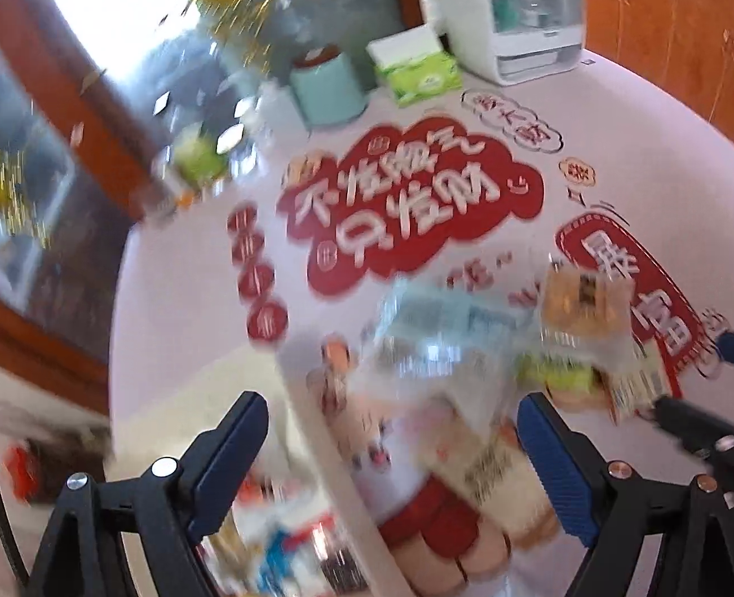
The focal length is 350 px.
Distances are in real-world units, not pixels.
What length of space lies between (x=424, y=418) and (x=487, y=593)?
0.171 meters

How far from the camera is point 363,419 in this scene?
11.87 inches

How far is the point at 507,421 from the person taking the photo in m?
0.264

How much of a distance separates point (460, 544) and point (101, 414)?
1373 millimetres

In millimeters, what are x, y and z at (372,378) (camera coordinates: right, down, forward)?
(4, 68, 290)

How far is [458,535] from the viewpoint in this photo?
0.228m

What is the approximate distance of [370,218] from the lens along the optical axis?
419mm

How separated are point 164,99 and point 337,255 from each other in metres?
0.402

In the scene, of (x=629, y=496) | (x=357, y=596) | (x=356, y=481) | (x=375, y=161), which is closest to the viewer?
(x=629, y=496)

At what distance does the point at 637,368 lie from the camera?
231 mm

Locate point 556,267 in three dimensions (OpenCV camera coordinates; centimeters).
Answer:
(16.9, -2.8, 27.7)

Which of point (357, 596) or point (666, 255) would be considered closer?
point (357, 596)

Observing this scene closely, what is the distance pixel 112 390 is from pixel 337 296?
1.290 feet

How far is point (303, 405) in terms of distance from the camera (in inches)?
10.33

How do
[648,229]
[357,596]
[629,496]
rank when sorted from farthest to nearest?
1. [648,229]
2. [357,596]
3. [629,496]

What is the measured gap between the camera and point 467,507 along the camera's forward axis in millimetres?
238

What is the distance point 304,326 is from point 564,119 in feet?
1.602

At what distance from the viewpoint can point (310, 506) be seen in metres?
0.250

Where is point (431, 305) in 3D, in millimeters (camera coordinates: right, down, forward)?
(58, 6, 309)

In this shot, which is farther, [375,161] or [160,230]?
[160,230]

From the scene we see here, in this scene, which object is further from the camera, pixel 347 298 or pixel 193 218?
pixel 193 218

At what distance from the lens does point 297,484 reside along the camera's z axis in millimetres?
255

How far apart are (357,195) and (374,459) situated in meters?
0.324
